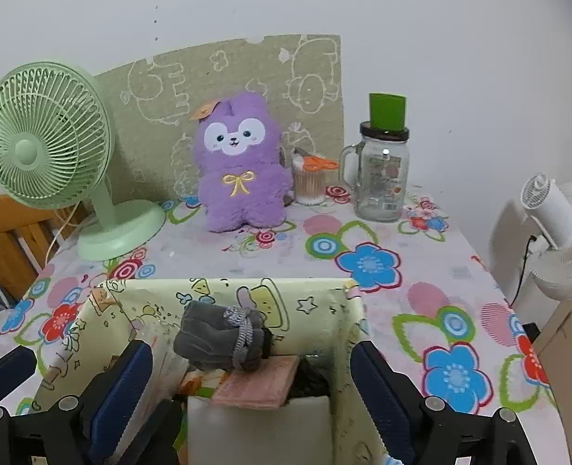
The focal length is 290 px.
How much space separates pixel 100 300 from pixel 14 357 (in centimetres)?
9.2

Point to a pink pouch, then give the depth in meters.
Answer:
(260, 386), 0.147 meters

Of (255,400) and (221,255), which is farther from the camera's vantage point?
(221,255)

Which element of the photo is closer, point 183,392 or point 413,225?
point 183,392

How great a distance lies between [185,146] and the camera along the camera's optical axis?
484 mm

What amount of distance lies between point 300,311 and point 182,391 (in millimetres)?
106

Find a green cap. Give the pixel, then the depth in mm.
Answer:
(388, 113), 339 mm

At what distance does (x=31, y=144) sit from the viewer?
22.4 cm

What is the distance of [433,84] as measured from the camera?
433 mm

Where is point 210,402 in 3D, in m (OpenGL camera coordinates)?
(-0.040, -0.095, -0.136)

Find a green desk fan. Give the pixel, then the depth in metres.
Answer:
(45,145), 0.234 metres

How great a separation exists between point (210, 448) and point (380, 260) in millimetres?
288

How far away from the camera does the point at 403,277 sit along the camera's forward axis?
0.318 meters

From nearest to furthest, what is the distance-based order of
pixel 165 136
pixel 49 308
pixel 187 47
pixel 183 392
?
pixel 183 392
pixel 49 308
pixel 187 47
pixel 165 136

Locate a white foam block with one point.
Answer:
(260, 444)

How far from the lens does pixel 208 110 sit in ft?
1.371

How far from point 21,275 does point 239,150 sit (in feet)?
2.569

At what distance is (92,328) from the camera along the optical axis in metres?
0.165

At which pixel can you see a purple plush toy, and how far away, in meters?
(239, 168), 0.388 meters

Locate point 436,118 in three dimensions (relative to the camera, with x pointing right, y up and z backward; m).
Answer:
(0.297, 0.226, -0.470)

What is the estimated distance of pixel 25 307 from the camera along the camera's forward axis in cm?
29.0

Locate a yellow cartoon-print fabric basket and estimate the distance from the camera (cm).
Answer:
[350, 321], 15.9 cm

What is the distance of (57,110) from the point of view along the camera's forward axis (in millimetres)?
224
